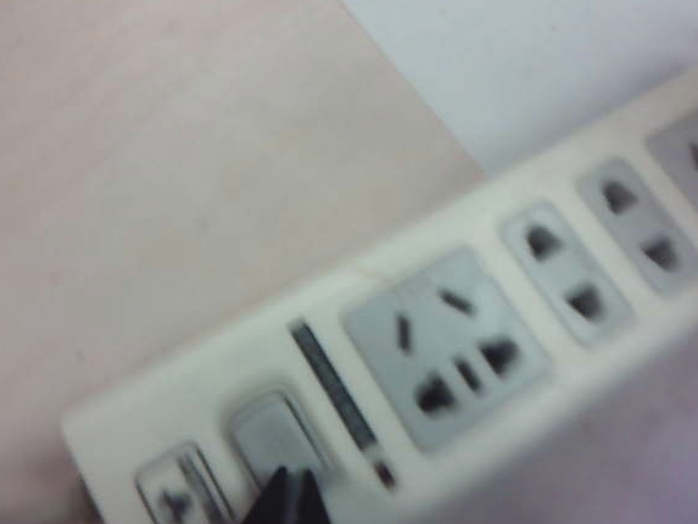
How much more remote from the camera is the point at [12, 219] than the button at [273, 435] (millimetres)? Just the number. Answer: 45
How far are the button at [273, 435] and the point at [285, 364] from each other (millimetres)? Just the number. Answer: 13
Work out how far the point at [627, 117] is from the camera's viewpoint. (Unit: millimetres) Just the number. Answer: 134
